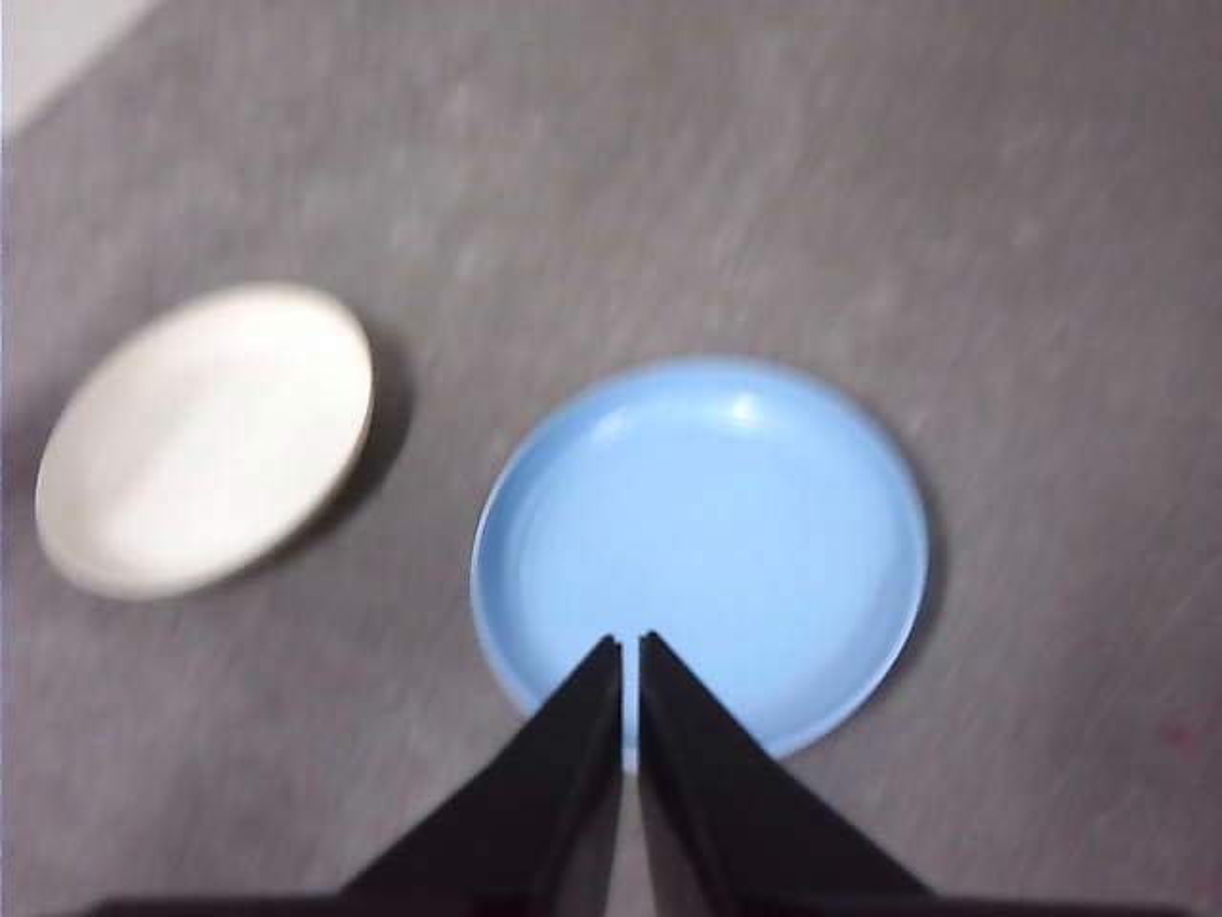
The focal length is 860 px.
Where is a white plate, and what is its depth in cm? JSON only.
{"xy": [218, 428], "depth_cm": 50.3}
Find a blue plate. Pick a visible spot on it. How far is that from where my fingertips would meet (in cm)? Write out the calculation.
Where the fingertips would meet: pixel (633, 662), depth ≈ 12.3 cm
Blue plate: pixel (715, 505), depth ≈ 41.2 cm
Ahead = object depth - fingertip depth = 41.2 - 12.3 = 28.9 cm
Right of the fingertips ≈ 4.2 cm
Down from the fingertips ≈ -0.6 cm
Total distance = sqrt(ahead^2 + right^2 + down^2) = sqrt(28.9^2 + 4.2^2 + (-0.6)^2) = 29.2 cm
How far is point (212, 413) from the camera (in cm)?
50.9
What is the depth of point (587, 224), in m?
0.540
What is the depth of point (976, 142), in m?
0.508
